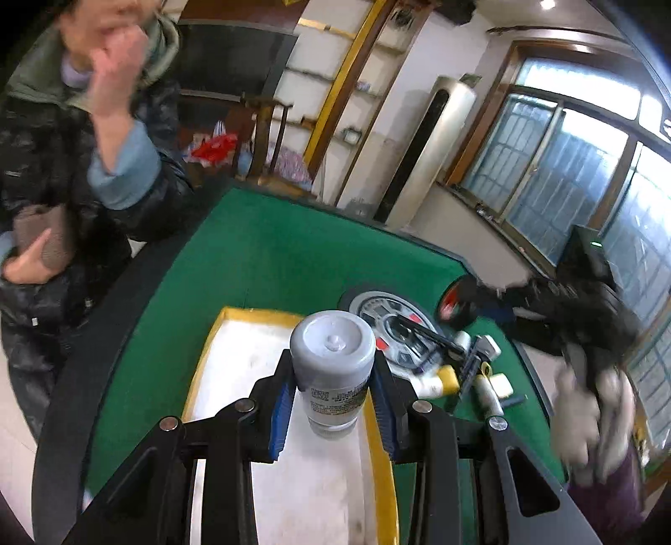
The spot at pixel 507,362 vs the spot at pixel 166,117: how much deeper into the scene is the first? Reply in plain English. by 21.7 cm
What's the depth of the spot at pixel 237,195 in this frame? Reply in plain English. The depth is 59.4 cm.
depth from camera for the spot at pixel 131,403
Reply in plain English. Around 18.5 cm.
what's the real distance the spot at pixel 527,170 to the spot at pixel 507,362
Reply in plain English. Looks like 163.2 cm.
Identify the one closer to the camera: the spot at pixel 421,217 or the spot at pixel 448,339. Reply in plain English. Looks like the spot at pixel 448,339.
Is distance camera to the spot at pixel 527,170 smaller than 70 cm? Return a boolean. False
Work out how far the spot at pixel 131,403 is from the spot at pixel 237,195. Reply in plain English. Somewhere around 54.2 cm.
